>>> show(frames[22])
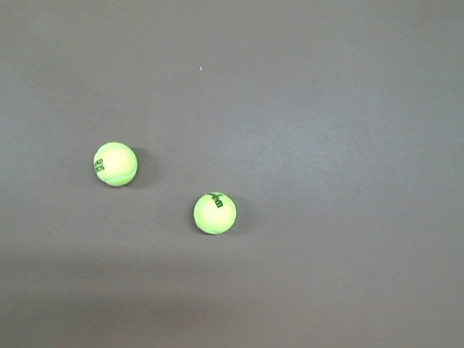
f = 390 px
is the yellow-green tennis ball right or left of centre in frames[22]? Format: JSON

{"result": "left"}

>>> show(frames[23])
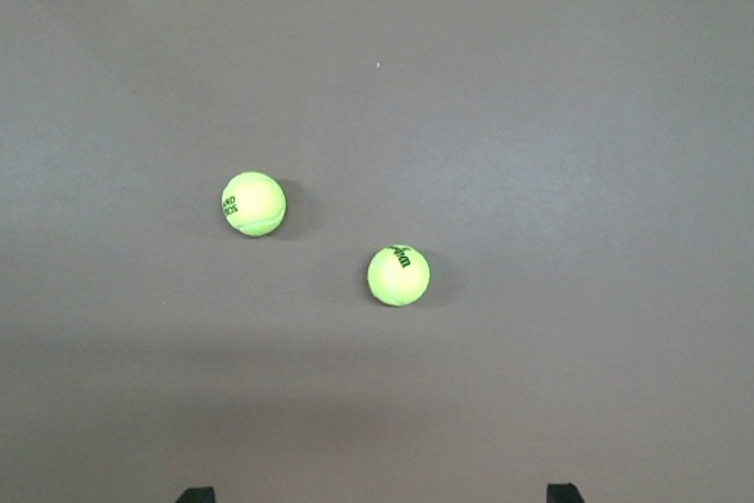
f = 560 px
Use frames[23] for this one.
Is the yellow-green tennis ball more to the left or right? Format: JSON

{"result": "left"}

